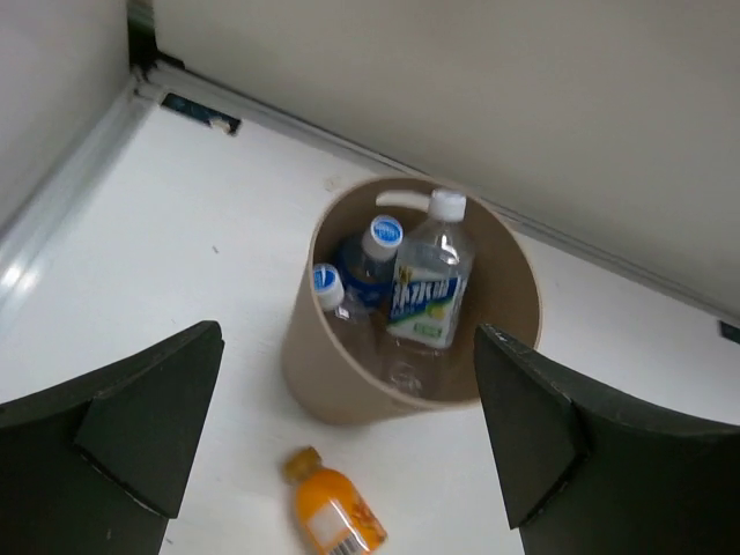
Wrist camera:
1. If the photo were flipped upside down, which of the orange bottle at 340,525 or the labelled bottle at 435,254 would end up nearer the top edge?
the orange bottle
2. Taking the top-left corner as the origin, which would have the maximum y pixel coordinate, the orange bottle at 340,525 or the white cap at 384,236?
the orange bottle
